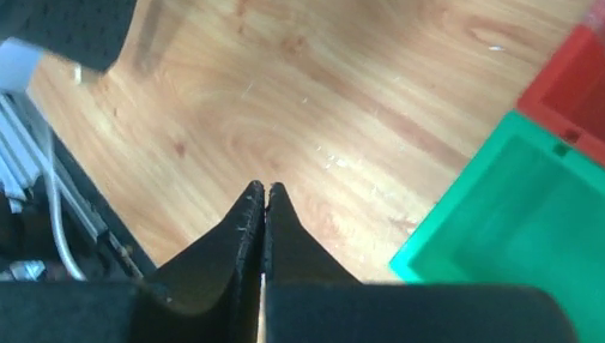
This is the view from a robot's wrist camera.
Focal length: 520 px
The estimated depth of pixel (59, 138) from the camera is 692 mm.
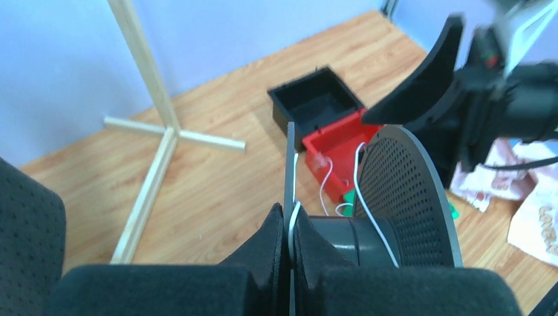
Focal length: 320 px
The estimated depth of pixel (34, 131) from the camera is 556 mm.
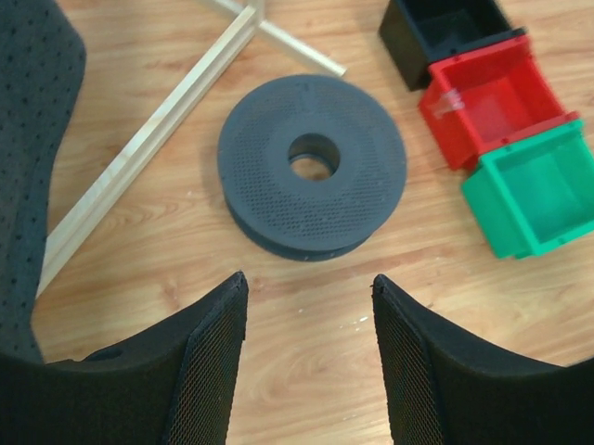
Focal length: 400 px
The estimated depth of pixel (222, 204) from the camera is 468 mm.
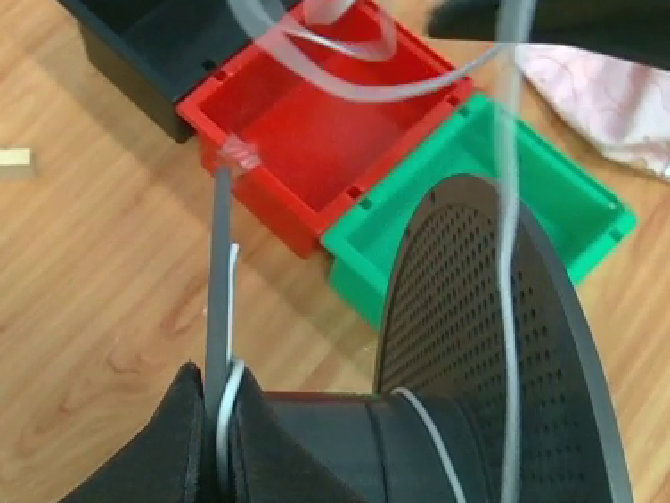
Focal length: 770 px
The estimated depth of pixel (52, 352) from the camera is 475 mm.
